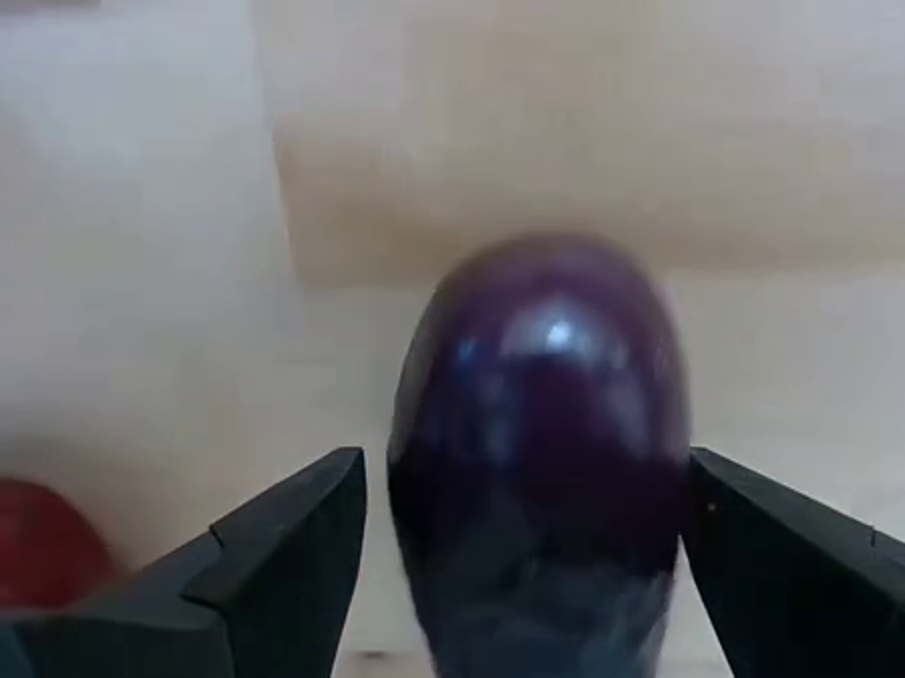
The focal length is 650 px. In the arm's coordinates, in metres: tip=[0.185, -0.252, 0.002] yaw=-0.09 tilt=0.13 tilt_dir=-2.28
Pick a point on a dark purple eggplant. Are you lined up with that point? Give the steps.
Dark purple eggplant: pixel (539, 473)
Spot straight below the gripper: (528, 481)
Gap right in the picture: about 0.002 m
Gap up in the picture: about 0.014 m
Picture right, in the arm's axes = (cos(yaw), sin(yaw)) = (cos(-0.09), sin(-0.09)) = (0.996, -0.090)
Picture up, in the arm's axes = (-sin(yaw), cos(yaw)) = (0.090, 0.996)
Move = gap right * picture right + gap up * picture up = 0.002 * (0.996, -0.090) + 0.014 * (0.090, 0.996) = (0.003, 0.014) m
Goal = tip + move = (0.185, -0.252) + (0.003, 0.014) = (0.188, -0.238) m
Length of the move = sqrt(0.003^2 + 0.014^2) = 0.014 m
Lined up (within 0.02 m)? 0.014 < 0.02, so yes
